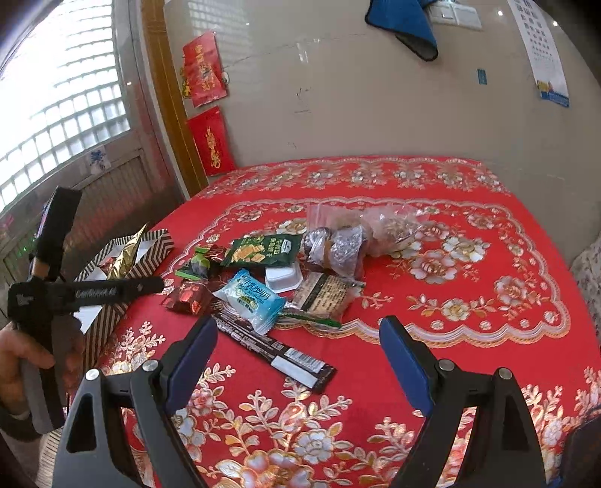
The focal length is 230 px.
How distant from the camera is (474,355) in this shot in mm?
138

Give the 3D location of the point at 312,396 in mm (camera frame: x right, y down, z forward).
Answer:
(11, 110, 153)

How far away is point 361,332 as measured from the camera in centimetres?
19.2

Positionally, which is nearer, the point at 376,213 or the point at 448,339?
the point at 448,339

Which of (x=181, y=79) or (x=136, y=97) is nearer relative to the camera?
(x=136, y=97)

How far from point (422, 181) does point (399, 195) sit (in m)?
0.096

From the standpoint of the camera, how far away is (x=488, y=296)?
17.7cm

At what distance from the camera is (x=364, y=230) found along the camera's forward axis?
0.740ft

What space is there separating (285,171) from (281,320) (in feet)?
1.644

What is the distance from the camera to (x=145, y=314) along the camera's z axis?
259mm

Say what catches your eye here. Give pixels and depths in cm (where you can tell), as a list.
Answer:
- long dark bar (278,353): 18.1 cm
- blue cloth (406,22)
- white cup (284,276): 24.9 cm
- striped box (150,244)
- beige wall (338,94): 54.0 cm

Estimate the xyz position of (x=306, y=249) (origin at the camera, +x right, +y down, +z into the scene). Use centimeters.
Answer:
(1.0, -0.4, 26.0)

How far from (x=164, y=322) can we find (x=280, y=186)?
39.1 centimetres

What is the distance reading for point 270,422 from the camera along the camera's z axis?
14.0 cm

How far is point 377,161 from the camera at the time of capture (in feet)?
1.839

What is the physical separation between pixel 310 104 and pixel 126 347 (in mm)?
721

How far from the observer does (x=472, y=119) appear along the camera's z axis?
43.0cm

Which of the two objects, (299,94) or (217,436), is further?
(299,94)
